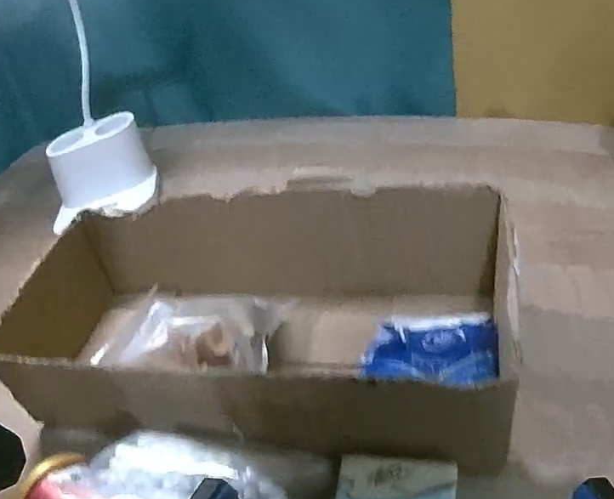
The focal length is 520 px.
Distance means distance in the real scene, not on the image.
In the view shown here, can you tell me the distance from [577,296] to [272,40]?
396 mm

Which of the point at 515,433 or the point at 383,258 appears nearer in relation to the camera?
the point at 515,433

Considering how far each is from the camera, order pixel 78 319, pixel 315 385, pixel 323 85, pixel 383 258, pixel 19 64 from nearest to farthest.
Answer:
pixel 315 385 → pixel 383 258 → pixel 78 319 → pixel 323 85 → pixel 19 64

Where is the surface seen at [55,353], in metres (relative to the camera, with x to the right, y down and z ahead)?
(-0.154, 0.054, 0.286)

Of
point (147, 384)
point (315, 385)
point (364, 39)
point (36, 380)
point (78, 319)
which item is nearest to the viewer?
point (315, 385)

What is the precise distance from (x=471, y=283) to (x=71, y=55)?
58.1cm

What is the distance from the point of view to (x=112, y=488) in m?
0.153

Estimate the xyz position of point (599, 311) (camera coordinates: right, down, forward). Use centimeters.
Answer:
(16.0, 3.0, 25.4)

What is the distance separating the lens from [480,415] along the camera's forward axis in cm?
16.3

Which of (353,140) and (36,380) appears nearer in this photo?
(36,380)

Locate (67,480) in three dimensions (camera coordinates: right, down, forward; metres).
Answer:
(-0.093, 0.079, 0.167)

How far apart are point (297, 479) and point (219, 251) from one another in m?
0.150

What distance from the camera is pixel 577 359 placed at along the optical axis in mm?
230

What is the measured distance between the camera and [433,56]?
0.476 meters

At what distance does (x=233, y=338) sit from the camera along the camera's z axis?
23.6 cm

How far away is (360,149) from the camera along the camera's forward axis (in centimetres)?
47.3

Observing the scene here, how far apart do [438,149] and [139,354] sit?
1.038ft

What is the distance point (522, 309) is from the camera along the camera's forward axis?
0.268 metres

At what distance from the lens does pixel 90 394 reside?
221 millimetres

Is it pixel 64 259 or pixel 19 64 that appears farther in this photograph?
pixel 19 64

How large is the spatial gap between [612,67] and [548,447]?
380mm

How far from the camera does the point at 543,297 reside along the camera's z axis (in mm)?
271

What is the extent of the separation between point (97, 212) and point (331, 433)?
0.215 m
